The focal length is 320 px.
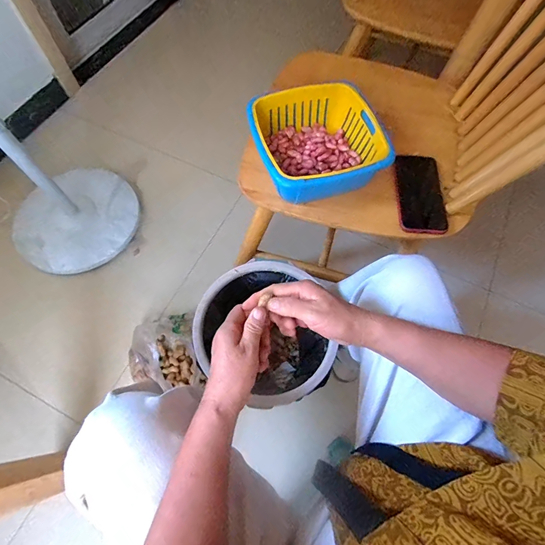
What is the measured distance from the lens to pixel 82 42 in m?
1.373

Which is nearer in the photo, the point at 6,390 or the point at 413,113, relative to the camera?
the point at 413,113

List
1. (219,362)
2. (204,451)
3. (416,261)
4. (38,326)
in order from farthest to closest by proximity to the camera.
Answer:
(38,326) → (416,261) → (219,362) → (204,451)

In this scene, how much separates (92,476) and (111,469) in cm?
2.5

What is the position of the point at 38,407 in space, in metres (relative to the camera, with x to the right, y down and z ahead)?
(-0.568, 0.328, 0.786)

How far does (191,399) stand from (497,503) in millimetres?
308

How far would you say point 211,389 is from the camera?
0.342 metres

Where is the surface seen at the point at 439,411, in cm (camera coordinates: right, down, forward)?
(19.5, 16.3, 38.0)

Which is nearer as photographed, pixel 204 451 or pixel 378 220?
pixel 204 451

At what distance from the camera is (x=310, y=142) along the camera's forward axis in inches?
22.00

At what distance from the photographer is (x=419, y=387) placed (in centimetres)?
38.8

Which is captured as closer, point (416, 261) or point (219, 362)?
point (219, 362)

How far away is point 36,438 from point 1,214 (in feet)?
2.297

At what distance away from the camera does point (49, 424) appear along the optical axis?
29.89 inches

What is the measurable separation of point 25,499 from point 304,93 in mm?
851

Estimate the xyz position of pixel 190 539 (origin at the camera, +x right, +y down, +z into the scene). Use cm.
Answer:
(-6.7, 21.7, 26.3)

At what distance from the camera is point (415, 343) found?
350 mm

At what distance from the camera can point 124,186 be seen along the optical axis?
40.08 inches

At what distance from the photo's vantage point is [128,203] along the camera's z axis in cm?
98.5

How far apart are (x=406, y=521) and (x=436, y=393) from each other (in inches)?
7.29

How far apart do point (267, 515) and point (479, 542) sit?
235mm

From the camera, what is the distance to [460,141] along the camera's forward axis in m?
0.613

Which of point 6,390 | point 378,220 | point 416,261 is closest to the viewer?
point 416,261
